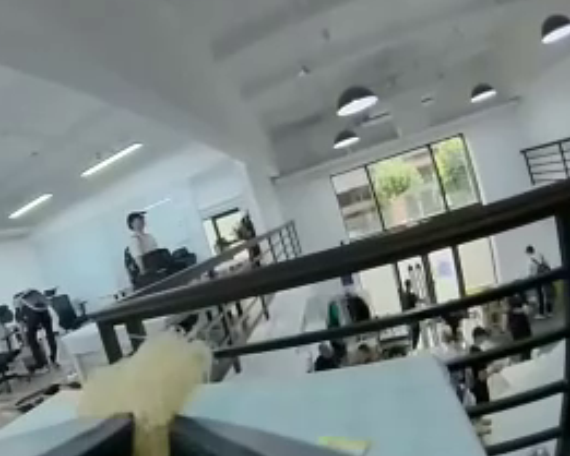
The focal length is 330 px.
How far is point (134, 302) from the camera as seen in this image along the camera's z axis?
3.341 ft

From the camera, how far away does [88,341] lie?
6.143 feet

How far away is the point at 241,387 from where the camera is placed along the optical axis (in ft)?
2.56

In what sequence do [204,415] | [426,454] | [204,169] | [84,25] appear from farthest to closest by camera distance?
[204,169] > [84,25] > [204,415] > [426,454]

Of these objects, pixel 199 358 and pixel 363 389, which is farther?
pixel 363 389

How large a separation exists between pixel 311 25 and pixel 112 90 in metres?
3.42

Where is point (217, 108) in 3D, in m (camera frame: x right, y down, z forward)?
(-0.665, -1.301, 3.461)

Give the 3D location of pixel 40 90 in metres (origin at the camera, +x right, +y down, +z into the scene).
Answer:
(-2.580, -1.662, 2.896)

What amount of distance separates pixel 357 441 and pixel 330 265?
48.6 cm

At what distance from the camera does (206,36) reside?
12.008ft

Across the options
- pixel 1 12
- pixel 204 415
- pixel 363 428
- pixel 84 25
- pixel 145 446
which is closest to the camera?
pixel 145 446

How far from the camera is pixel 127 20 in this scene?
1919 millimetres

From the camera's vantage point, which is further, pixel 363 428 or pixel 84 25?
pixel 84 25

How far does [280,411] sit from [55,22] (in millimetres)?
1739

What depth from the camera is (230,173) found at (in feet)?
16.44

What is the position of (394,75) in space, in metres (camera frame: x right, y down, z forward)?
(2.066, -2.702, 6.068)

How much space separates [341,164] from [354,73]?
1590 mm

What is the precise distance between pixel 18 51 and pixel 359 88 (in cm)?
358.9

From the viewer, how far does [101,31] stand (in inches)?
60.34

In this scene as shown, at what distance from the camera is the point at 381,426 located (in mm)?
531

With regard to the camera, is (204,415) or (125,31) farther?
(125,31)

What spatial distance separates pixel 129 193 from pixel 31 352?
9.458 feet

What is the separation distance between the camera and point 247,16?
3.64 metres
